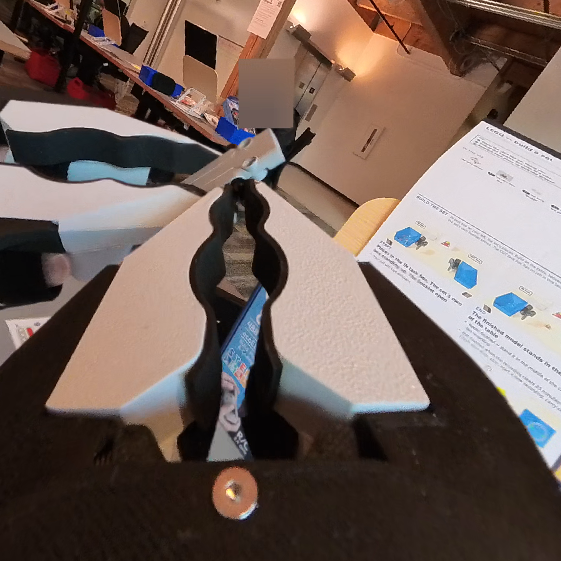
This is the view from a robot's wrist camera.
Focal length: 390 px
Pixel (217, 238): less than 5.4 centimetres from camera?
Nope
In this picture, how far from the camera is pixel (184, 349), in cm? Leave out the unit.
7.5
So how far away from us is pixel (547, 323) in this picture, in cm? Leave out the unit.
47.8
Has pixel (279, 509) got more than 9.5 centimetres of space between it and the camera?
Nope
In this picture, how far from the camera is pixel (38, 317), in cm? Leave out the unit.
48.9
